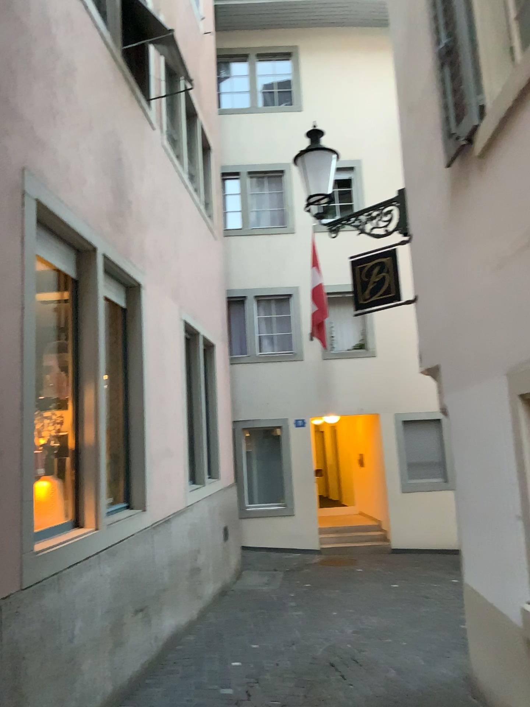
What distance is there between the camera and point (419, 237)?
475 cm

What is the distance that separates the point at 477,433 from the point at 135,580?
2769mm

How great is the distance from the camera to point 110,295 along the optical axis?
4738 millimetres

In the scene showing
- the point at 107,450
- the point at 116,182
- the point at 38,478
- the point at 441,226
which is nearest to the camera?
the point at 38,478

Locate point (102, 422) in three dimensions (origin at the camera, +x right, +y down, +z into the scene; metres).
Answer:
(-1.18, 0.56, 4.30)

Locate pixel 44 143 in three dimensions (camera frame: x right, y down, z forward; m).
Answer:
(-1.35, -1.24, 3.62)

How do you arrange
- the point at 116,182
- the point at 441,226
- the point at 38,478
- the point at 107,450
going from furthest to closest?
1. the point at 116,182
2. the point at 107,450
3. the point at 441,226
4. the point at 38,478

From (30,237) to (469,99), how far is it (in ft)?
8.51

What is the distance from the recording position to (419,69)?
4.46 meters

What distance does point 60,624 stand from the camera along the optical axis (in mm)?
3340

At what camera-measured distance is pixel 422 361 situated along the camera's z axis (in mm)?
4898

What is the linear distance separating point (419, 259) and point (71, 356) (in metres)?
2.81

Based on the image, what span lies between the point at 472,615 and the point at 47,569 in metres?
2.70

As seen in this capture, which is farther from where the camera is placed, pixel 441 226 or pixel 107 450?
pixel 107 450

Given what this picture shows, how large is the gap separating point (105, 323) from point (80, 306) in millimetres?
341

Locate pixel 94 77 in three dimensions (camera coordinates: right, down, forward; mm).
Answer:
(-1346, -2125, 4656)

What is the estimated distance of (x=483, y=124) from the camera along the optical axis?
309 cm

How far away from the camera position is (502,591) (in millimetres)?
3266

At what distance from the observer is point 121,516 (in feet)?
15.0

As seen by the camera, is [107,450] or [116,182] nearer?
[107,450]

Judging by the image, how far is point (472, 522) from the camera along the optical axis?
3.76 meters

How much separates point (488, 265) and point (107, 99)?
3.47m
